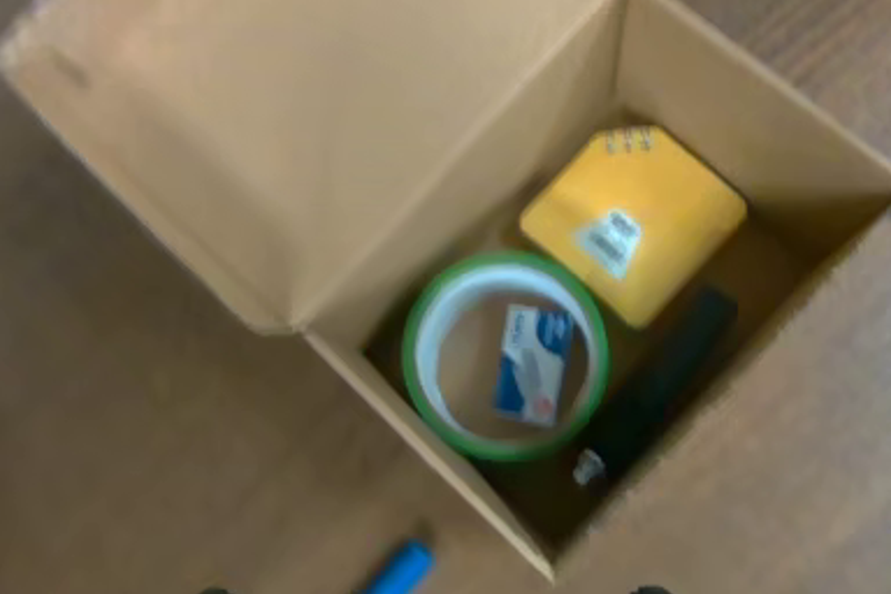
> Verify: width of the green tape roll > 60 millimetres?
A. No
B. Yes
B
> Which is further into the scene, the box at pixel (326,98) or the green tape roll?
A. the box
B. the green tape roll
B
